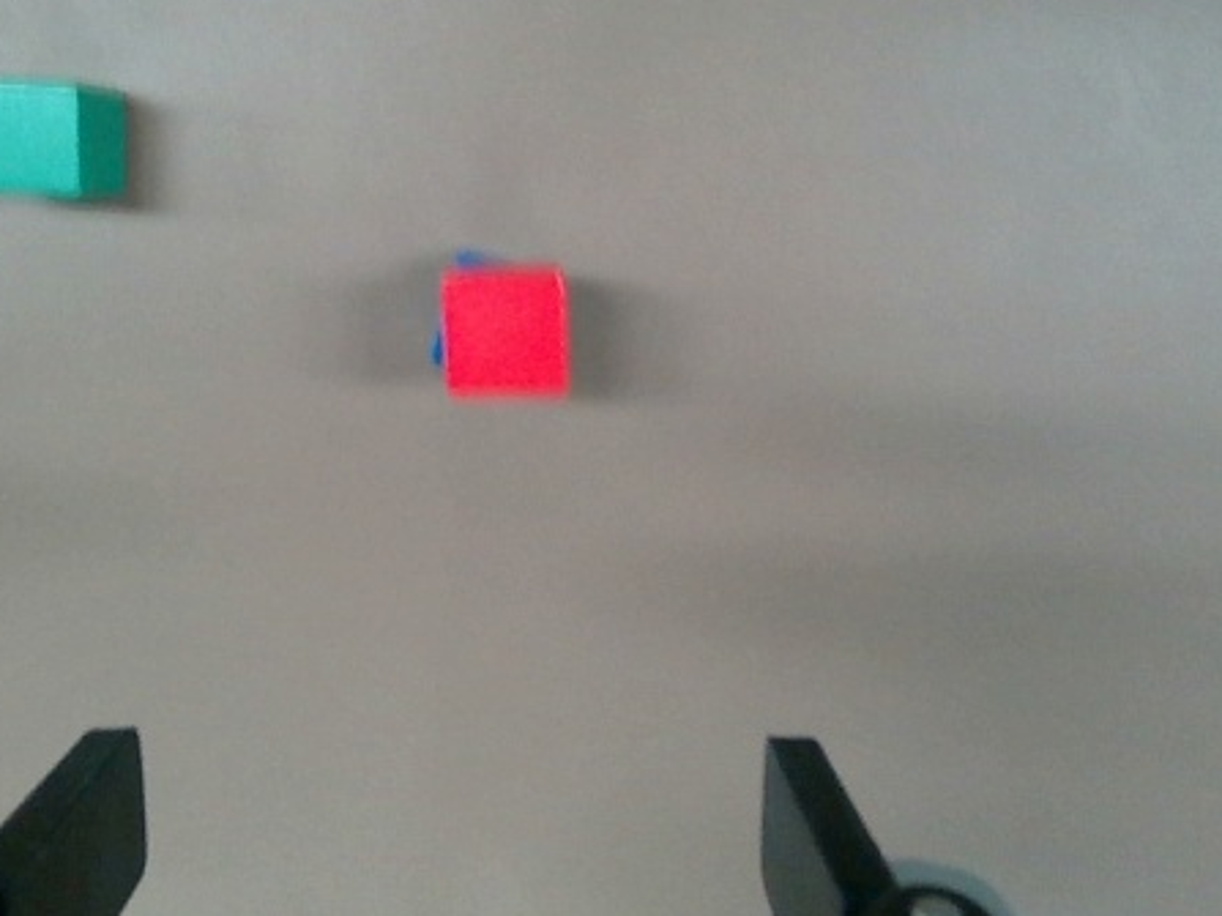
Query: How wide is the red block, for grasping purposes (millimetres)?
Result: ~50 mm
